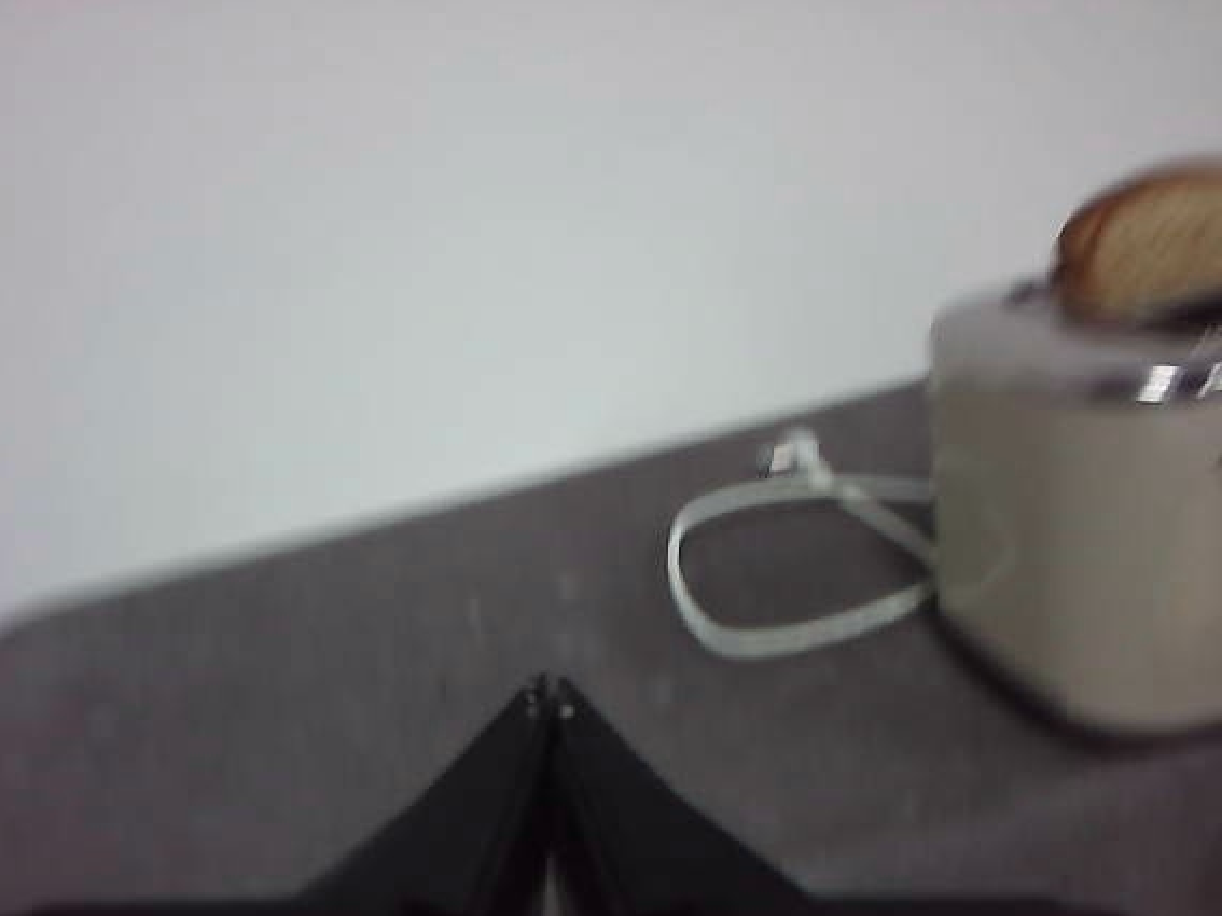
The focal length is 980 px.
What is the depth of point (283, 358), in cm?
77.1
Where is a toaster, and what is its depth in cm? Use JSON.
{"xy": [1076, 432], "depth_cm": 36.8}
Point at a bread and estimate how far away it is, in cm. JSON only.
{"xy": [1143, 244], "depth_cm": 42.4}
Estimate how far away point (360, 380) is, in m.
0.790
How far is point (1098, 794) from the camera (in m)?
0.413
